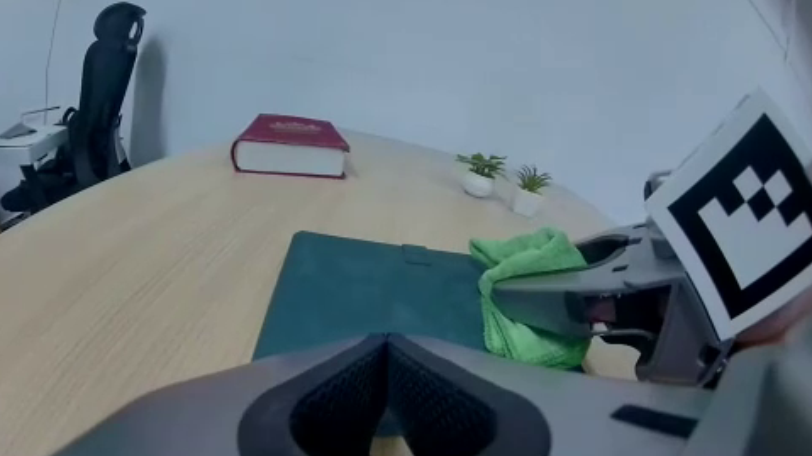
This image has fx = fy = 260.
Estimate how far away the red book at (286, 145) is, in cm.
38.4
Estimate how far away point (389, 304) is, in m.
0.164
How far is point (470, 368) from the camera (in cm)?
7.4
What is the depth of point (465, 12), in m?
0.721
